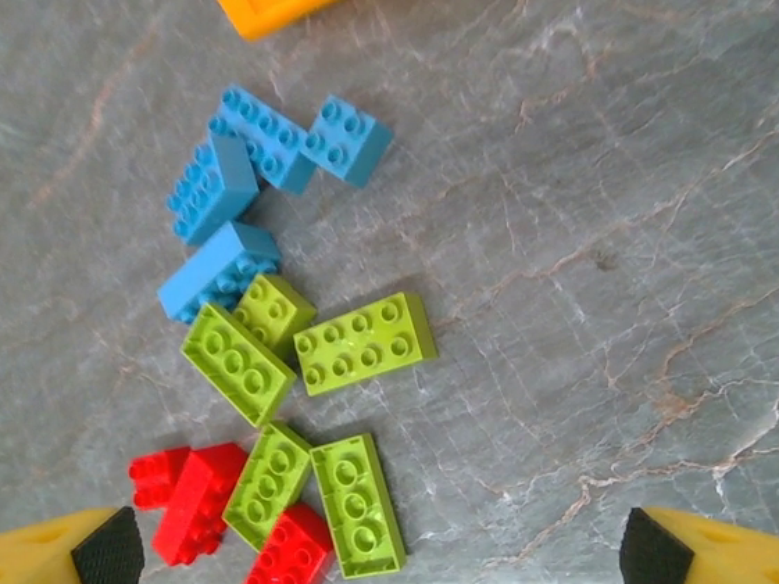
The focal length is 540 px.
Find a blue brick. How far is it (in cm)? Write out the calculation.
Location: (240, 250)
Endpoints: (168, 315), (269, 232)
Size in the image = √((269 − 168)² + (315 − 232)²) = 131 px
Physical size ≈ 7.1 cm
Depth = focal length × physical size ÷ size in the image = 540 × 7.1 ÷ 131 = 29.3 cm
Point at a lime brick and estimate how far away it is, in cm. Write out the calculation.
Location: (358, 507)
Endpoints: (339, 442), (377, 573)
Size in the image = √((377 − 339)² + (573 − 442)²) = 136 px
Physical size ≈ 6.4 cm
Depth = focal length × physical size ÷ size in the image = 540 × 6.4 ÷ 136 = 25.4 cm
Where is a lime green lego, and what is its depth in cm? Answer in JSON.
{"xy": [225, 353], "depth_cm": 27.3}
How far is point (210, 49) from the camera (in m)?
0.33
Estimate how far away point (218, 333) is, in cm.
27.7
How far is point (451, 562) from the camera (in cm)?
24.8
